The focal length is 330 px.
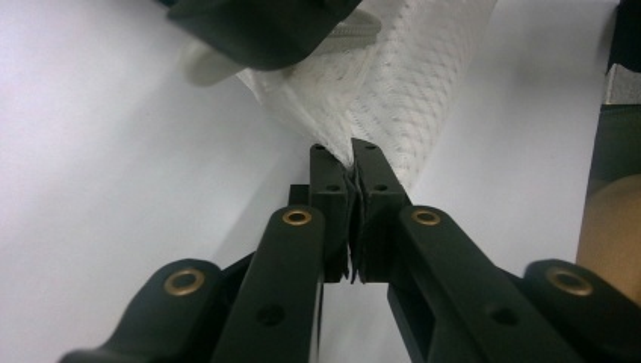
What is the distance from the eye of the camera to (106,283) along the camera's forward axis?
0.09 m

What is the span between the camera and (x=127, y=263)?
9.6 cm

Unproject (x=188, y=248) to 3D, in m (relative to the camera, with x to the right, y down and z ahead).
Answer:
(-0.041, 0.021, 0.102)

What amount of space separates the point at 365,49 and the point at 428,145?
0.148 feet

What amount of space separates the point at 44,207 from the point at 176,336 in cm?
9.0

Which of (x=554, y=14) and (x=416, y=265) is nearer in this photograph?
(x=416, y=265)

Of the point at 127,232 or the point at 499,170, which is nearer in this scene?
the point at 127,232

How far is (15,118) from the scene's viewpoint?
103mm

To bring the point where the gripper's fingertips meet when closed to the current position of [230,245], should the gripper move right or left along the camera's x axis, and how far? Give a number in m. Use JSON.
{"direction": "left", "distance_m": 0.034}

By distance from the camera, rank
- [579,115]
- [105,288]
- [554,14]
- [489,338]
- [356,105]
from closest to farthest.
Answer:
[489,338] < [105,288] < [356,105] < [579,115] < [554,14]

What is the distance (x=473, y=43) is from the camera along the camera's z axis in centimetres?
15.9

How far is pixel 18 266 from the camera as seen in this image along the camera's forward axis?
0.295 ft

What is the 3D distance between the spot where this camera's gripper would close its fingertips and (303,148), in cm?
1.8

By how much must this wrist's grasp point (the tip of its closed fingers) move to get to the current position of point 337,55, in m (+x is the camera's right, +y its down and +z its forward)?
(0.001, -0.039, 0.005)

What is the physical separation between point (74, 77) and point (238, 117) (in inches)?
2.21

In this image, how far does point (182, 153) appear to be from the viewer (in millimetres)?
112

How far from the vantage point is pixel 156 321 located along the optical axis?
1.46 inches

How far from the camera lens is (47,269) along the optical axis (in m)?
0.09

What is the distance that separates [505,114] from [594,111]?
0.06m

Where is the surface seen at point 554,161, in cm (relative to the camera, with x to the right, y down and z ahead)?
(10.9, -1.0, 15.2)

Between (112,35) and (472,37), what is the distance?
0.15 metres

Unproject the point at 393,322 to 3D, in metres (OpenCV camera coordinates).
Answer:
(0.024, 0.047, 0.108)

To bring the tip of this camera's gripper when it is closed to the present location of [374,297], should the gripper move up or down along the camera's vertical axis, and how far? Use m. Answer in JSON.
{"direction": "down", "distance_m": 0.043}

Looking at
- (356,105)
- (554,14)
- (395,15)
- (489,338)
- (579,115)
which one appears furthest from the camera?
(554,14)

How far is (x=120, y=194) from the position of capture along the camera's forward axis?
0.10m

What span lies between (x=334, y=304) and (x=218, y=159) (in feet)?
0.20

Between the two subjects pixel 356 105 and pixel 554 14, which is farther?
pixel 554 14
